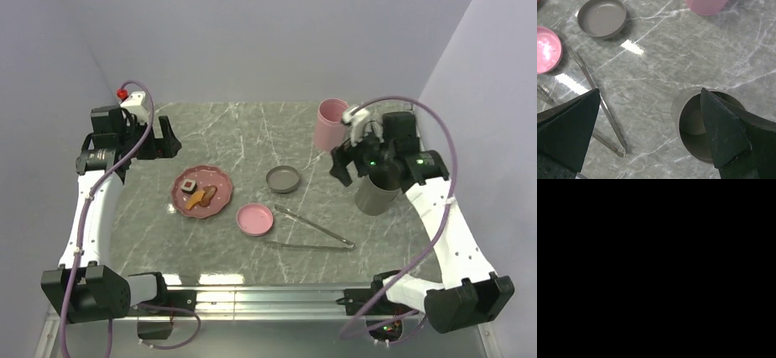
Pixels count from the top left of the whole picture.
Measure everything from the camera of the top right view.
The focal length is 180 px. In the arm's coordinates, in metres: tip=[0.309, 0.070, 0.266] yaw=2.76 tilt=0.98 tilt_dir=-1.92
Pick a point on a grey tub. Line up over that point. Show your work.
Grey tub: at (701, 130)
Spot straight below the gripper: (659, 90)
Gap right in the image: about 0.092 m
Gap up in the image: about -0.090 m
Image right, in the arm's axes = (cos(yaw), sin(yaw)) = (cos(2.76), sin(2.76)) = (-0.928, 0.372)
Image up, in the arm's axes = (-sin(yaw), cos(yaw)) = (-0.372, -0.928)
Move = gap right * image right + gap up * image up = 0.092 * (-0.928, 0.372) + (-0.090) * (-0.372, -0.928) = (-0.052, 0.118) m
Target = tip + move = (0.309, 0.070) + (-0.052, 0.118) = (0.257, 0.188) m
Length of the move = sqrt((-0.052)^2 + 0.118^2) = 0.129 m
Lined up before the move (within 0.02 m)? 0.129 >= 0.02, so no
